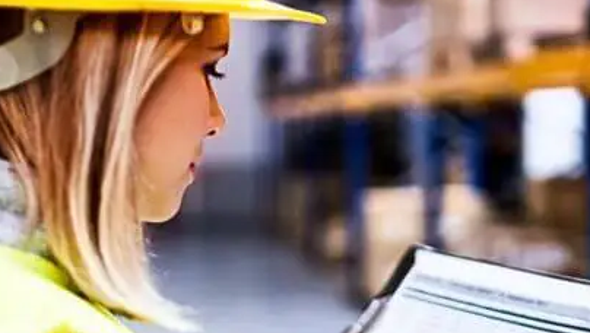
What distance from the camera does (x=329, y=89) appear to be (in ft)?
33.8

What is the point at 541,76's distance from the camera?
4844mm

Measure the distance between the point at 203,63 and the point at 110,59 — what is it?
111mm

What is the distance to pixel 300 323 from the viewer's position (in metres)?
8.24

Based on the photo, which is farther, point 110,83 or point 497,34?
point 497,34

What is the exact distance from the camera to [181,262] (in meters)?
12.0

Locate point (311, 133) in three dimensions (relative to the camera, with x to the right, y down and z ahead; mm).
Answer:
(190, -369, 14602)

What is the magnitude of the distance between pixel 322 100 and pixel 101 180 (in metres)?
9.51

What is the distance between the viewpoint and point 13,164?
3.86 ft

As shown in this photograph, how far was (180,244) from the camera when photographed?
13.8 meters

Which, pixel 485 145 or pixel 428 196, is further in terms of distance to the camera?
pixel 485 145

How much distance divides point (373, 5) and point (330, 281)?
228 cm

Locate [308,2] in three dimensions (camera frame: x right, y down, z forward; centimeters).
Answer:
(15, -171, 1361)

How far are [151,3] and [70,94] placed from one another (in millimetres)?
107

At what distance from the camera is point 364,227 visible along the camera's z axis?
29.1 feet

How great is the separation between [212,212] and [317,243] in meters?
4.84

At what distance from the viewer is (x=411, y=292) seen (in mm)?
1619

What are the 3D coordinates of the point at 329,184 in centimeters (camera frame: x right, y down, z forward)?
(34, 18, 1270)

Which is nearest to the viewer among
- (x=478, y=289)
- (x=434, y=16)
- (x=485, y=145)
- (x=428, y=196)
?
(x=478, y=289)

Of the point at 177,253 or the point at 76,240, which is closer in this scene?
the point at 76,240

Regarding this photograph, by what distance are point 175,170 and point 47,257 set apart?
0.15 metres

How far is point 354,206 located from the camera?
9557mm

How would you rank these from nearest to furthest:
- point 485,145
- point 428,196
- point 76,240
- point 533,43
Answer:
point 76,240 → point 533,43 → point 428,196 → point 485,145
